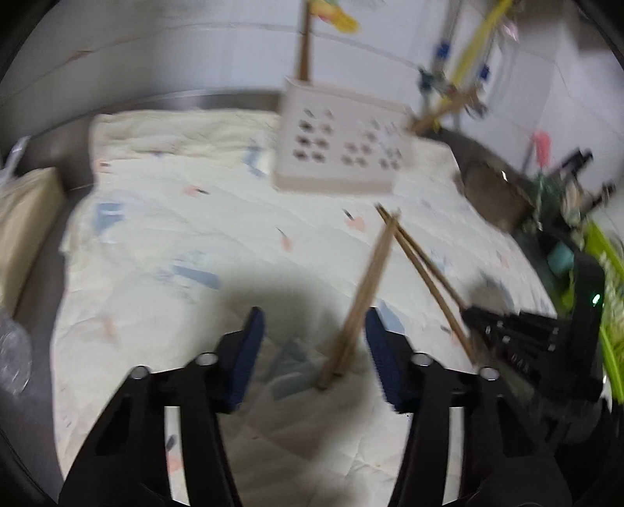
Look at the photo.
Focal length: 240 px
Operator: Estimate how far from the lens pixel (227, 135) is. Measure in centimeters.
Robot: about 30.2 centimeters
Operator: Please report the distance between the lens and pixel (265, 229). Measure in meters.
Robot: about 0.251 meters
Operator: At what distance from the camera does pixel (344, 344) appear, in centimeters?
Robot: about 17.8 centimeters
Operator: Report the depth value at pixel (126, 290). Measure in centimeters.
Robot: about 16.2 centimeters
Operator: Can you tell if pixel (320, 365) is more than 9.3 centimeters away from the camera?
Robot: yep
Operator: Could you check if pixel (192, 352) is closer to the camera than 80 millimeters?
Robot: nope
